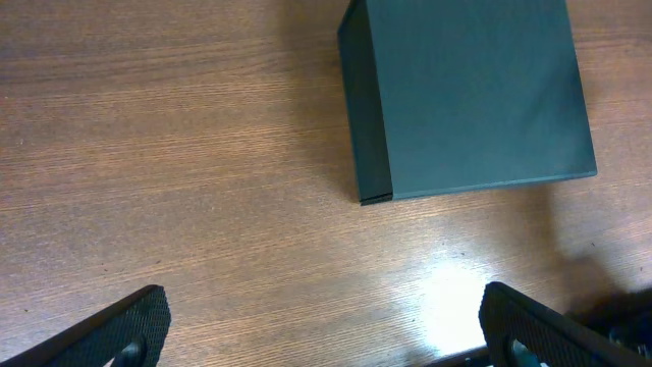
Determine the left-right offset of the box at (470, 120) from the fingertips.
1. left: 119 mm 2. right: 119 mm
2.
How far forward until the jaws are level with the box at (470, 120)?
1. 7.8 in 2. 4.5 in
1.
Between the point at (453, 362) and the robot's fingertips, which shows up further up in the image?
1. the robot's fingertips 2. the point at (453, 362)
1.
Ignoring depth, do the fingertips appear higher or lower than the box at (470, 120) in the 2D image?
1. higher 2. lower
2.
